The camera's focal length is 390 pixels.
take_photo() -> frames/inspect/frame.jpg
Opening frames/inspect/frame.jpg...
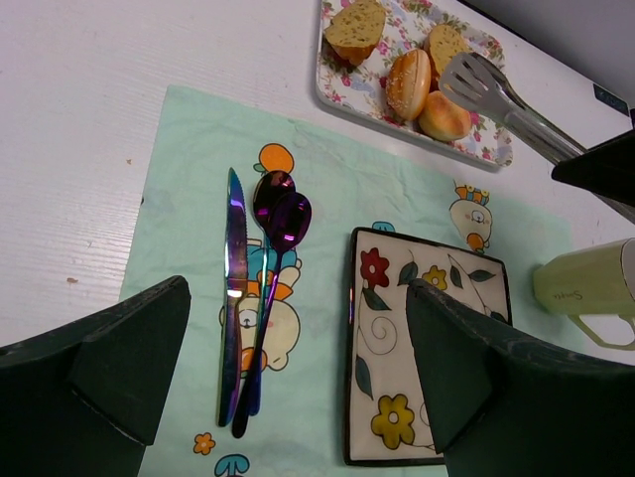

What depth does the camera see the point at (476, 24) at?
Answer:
That's 588mm.
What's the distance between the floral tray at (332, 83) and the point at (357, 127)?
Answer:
That's roughly 56mm.
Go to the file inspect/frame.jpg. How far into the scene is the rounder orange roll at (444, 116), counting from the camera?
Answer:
445mm from the camera.
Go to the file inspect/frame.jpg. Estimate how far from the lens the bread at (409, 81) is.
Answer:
422mm, roughly.
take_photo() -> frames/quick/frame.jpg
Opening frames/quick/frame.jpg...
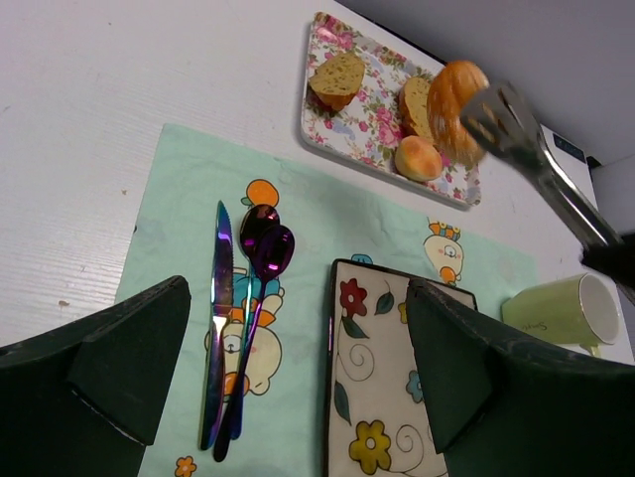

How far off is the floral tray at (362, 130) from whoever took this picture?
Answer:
Maybe 506mm.
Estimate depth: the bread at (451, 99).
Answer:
It's 320mm away.
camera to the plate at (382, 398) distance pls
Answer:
393mm or so.
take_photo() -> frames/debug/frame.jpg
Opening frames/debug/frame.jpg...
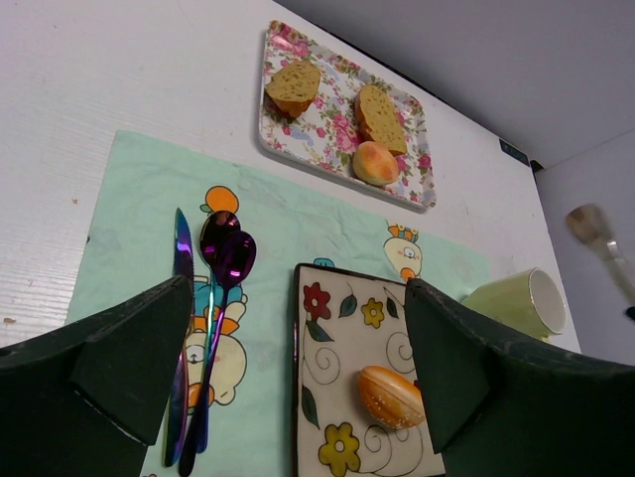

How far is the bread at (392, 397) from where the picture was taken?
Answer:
About 377mm from the camera.
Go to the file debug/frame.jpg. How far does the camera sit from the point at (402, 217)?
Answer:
The point at (402, 217) sits about 556mm away.
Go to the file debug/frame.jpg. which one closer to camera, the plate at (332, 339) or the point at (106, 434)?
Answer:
Looks like the point at (106, 434).
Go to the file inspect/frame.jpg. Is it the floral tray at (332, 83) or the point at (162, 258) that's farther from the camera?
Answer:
My answer is the floral tray at (332, 83).
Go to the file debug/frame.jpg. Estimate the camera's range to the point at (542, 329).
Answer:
Close to 460mm.
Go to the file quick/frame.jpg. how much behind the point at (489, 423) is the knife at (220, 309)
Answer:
I'd say 268mm.
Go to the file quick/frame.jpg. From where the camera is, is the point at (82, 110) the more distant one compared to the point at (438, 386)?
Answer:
Yes
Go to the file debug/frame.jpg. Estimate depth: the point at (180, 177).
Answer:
386mm from the camera.
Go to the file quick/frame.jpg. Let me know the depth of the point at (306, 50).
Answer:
Looks like 508mm.
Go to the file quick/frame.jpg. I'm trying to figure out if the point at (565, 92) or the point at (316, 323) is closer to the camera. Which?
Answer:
Going with the point at (316, 323).
